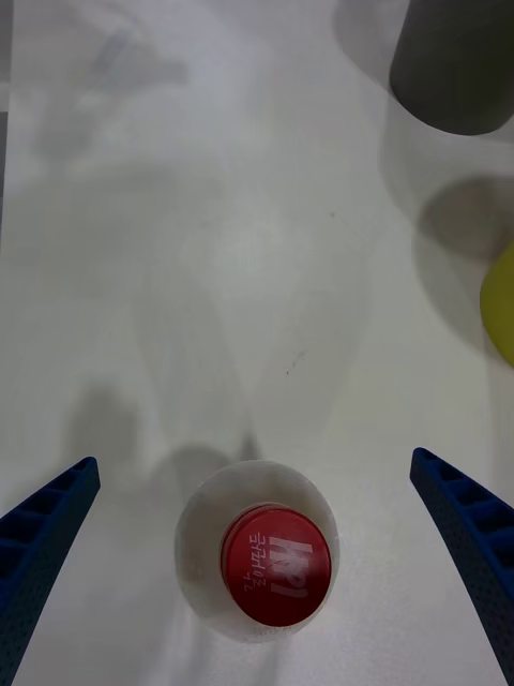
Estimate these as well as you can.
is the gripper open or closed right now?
It's open, with the fingers spread apart.
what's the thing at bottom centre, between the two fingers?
white bottle with a red cap
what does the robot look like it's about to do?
probably grasp the object between its fingers
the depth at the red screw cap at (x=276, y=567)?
11.3 cm
